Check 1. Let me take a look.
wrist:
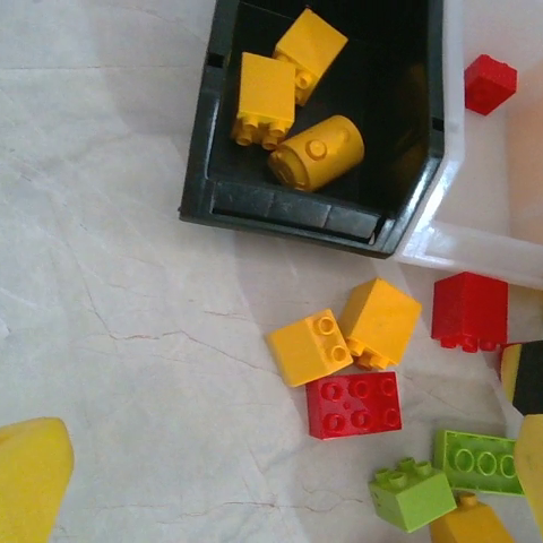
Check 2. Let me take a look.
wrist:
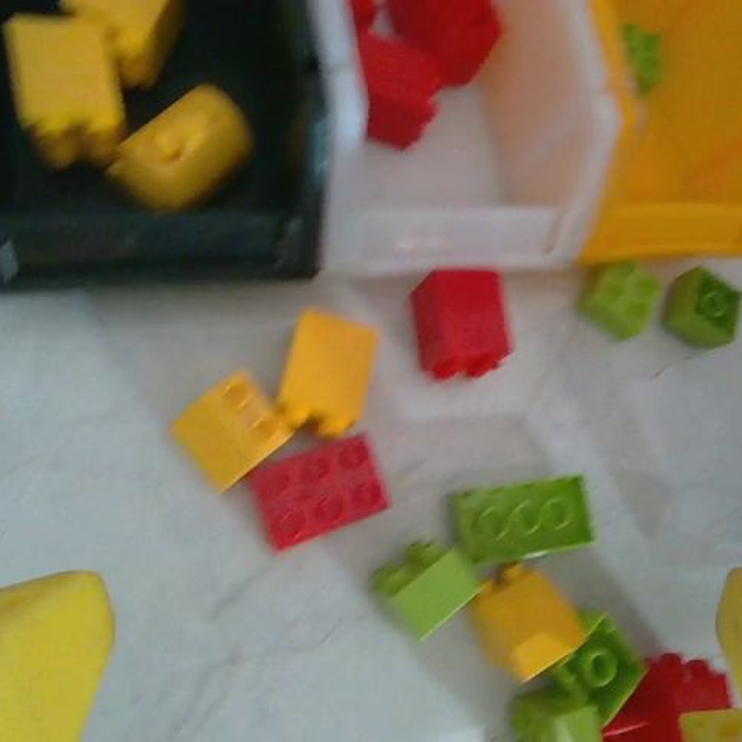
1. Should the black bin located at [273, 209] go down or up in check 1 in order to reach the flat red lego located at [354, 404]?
Down
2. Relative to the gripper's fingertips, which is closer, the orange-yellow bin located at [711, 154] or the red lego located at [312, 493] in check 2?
The red lego
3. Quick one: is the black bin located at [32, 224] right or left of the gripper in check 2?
Left
